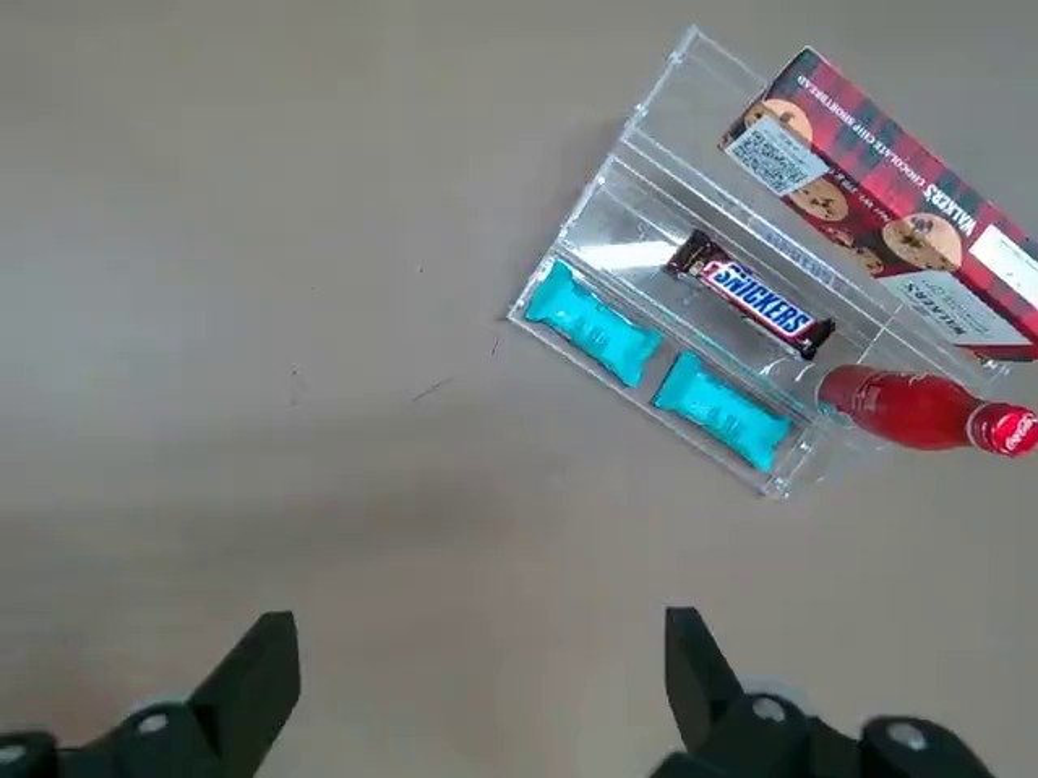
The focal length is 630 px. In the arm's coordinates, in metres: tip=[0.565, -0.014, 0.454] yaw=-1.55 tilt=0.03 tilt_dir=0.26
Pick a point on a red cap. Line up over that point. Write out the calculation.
Red cap: at (1003, 428)
Going straight down, the gripper lands at: (517, 408)
Offset right in the picture ≈ 0.267 m
Offset up in the picture ≈ 0.016 m, after correcting for the viewing angle (in raw pixels, the point is below the landing spot)
Picture right, in the arm's axes = (cos(yaw), sin(yaw)) = (cos(-1.55), sin(-1.55)) = (0.021, -1.000)
Picture up, in the arm's axes = (-sin(yaw), cos(yaw)) = (1.000, 0.021)
Move = offset right × picture right + offset up × picture up = 0.267 × (0.021, -1.000) + 0.016 × (1.000, 0.021) = (0.022, -0.267) m
New position = tip + move = (0.565, -0.014) + (0.022, -0.267) = (0.587, -0.281) m
Length of the move = √(0.022² + (-0.267)²) = 0.268 m
Lined up to begin with (within 0.02 m)? 0.268 ≥ 0.02, so no
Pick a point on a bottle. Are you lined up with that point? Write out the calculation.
Bottle: at (920, 412)
Going straight down, the gripper lands at: (517, 408)
Offset right in the picture ≈ 0.258 m
Offset up in the picture ≈ 0.019 m
Picture right, in the arm's axes = (cos(yaw), sin(yaw)) = (cos(-1.55), sin(-1.55)) = (0.021, -1.000)
Picture up, in the arm's axes = (-sin(yaw), cos(yaw)) = (1.000, 0.021)
Move = offset right × picture right + offset up × picture up = 0.258 × (0.021, -1.000) + 0.019 × (1.000, 0.021) = (0.024, -0.258) m
New position = tip + move = (0.565, -0.014) + (0.024, -0.258) = (0.589, -0.272) m
Length of the move = √(0.024² + (-0.258)²) = 0.259 m
Lined up (within 0.02 m)? 0.259 ≥ 0.02, so no
